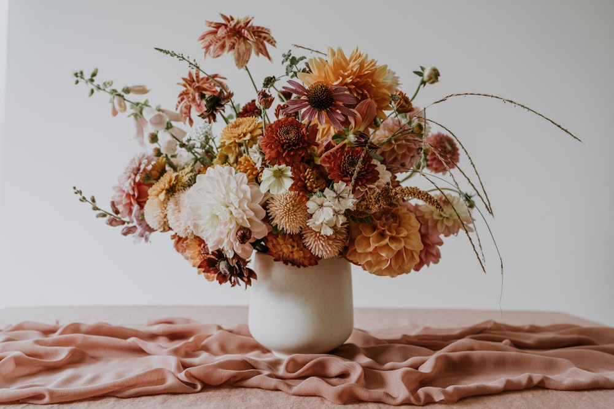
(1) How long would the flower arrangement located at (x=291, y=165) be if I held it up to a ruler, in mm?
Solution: 634 millimeters.
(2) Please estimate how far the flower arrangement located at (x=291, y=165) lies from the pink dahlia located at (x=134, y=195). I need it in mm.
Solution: 247 millimeters.
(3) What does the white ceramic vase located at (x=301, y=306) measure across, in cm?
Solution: 14.0 centimeters.
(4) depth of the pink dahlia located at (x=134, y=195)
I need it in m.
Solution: 1.032 meters.
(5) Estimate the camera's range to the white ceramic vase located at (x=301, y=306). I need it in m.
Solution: 1.003 meters.
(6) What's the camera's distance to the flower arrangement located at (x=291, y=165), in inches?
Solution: 36.3 inches.
